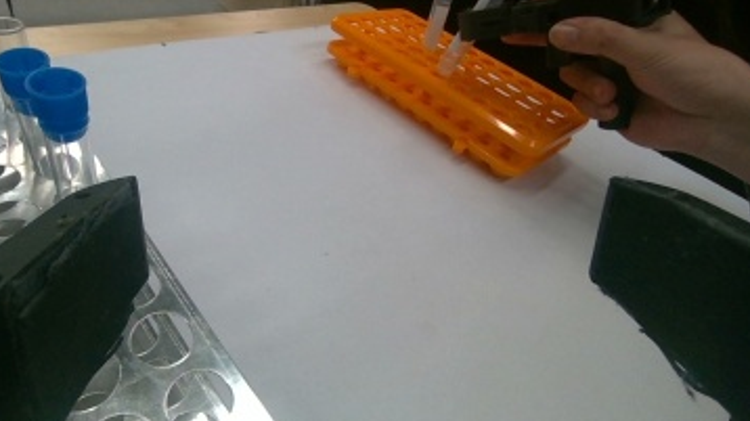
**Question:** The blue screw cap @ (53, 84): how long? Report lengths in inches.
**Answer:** Estimated 0.9 in.

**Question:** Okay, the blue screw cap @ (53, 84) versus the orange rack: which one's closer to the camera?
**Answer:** Should be the blue screw cap.

